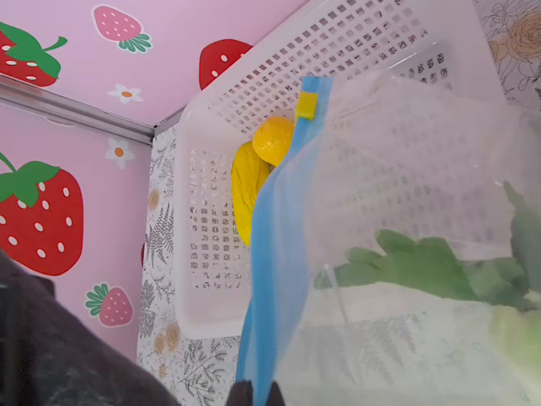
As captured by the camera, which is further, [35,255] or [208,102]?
[35,255]

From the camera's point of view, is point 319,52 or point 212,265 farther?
point 212,265

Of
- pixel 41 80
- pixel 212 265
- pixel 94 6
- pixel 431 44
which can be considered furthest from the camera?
pixel 41 80

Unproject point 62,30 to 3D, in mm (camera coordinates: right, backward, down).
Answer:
(-300, -551, -234)

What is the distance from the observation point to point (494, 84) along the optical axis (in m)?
0.243

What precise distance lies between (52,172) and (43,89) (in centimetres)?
13.9

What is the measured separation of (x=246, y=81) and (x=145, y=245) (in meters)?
0.408

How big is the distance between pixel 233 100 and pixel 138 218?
0.424 m

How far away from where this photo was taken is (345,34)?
0.387 meters

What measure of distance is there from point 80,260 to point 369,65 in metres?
0.585

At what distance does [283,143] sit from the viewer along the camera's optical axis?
460 mm

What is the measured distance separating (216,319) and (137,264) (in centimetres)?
42.8

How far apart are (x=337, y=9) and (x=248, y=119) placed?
0.181 meters

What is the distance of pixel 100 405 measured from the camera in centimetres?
12.2

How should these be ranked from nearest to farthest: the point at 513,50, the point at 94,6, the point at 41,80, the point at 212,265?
1. the point at 513,50
2. the point at 212,265
3. the point at 94,6
4. the point at 41,80

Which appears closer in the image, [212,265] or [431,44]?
[431,44]

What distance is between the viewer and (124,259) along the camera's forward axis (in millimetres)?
772

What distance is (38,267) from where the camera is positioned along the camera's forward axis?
664 millimetres

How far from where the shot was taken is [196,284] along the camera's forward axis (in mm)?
460

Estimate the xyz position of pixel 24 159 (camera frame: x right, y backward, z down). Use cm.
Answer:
(-42.8, -67.6, -7.1)

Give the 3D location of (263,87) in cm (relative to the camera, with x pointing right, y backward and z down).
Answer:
(-0.8, -45.7, -12.6)

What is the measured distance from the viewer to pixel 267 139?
46.2 cm

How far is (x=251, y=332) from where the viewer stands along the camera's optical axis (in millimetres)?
100
